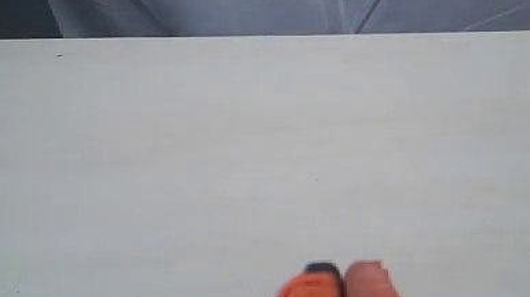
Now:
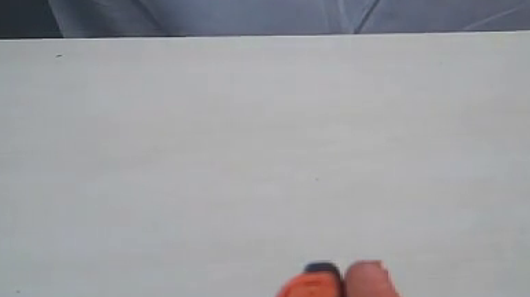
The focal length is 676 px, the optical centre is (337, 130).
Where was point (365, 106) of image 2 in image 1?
[365, 106]
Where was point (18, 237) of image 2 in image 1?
[16, 236]
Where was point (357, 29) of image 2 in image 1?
[357, 29]
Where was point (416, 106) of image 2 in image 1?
[416, 106]
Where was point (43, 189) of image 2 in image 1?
[42, 188]
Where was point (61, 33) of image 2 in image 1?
[60, 33]
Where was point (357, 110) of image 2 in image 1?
[356, 110]
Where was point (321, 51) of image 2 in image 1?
[321, 51]
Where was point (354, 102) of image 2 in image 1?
[354, 102]
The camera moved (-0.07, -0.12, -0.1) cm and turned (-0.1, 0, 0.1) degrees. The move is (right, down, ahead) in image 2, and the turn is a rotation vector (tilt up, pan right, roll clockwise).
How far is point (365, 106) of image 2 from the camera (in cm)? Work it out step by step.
In image 1: (365, 106)
Lens distortion: small
With the camera's turn undone = (365, 106) rotated by (0.1, 0, -0.1) degrees = (365, 105)
Shift in y = 105 - 106 = -1 px, too small to triangulate
Estimated depth ≈ 56.2 cm
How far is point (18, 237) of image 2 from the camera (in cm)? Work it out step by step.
In image 1: (16, 236)
Lens distortion: small
With the camera's turn undone = (16, 236) rotated by (0.1, 0, -0.1) degrees = (16, 235)
Shift in x = 16 - 18 = -2 px, too small to triangulate
Estimated depth ≈ 41.1 cm
